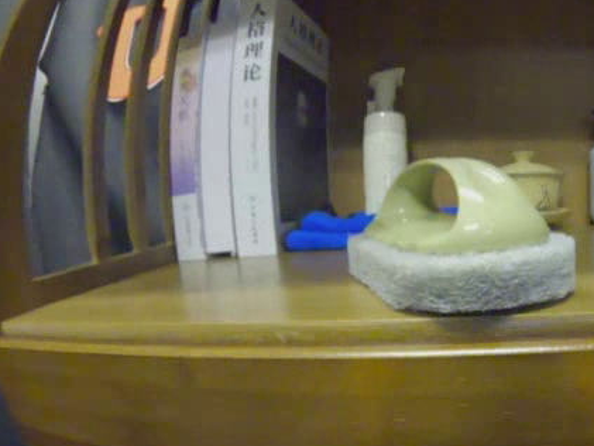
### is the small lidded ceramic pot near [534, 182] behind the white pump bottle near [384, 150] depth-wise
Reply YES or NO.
NO

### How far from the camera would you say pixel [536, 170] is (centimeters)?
37 centimeters

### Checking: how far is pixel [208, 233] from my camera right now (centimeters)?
39 centimeters

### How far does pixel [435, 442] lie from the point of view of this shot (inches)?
5 inches

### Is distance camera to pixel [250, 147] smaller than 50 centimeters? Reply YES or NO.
YES

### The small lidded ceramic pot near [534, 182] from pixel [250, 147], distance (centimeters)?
25 centimeters

